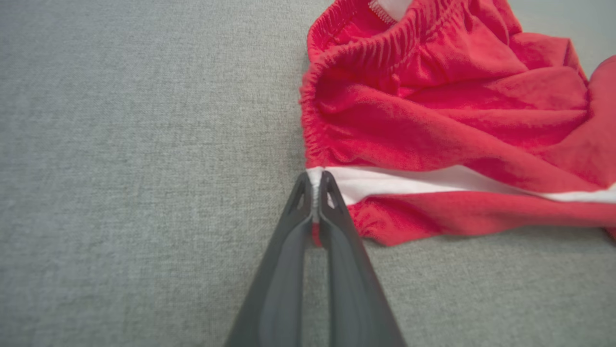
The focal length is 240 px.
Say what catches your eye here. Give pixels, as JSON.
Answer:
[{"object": "garment", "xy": [433, 111]}]

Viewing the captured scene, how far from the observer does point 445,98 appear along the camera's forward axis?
0.13 meters

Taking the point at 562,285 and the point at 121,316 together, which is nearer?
the point at 121,316

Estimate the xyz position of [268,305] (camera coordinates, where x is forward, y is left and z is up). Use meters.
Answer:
(0.054, 0.009, -0.033)

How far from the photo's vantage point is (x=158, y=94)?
0.13m

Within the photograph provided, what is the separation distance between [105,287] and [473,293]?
0.14 meters

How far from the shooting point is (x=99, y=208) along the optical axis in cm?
9.2

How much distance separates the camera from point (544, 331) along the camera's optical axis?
0.09 m

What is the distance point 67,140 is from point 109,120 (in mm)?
20

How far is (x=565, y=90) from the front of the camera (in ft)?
0.41

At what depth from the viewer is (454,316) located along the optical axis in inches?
3.62

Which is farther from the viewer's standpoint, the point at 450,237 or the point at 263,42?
the point at 263,42

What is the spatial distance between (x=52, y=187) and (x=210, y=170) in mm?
66

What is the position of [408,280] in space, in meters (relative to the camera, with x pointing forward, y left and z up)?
(0.096, -0.041, -0.048)

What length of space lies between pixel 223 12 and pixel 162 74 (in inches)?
3.30

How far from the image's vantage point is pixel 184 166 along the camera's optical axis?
0.11 meters

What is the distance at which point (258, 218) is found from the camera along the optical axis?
0.10m

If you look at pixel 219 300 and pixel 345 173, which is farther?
pixel 345 173
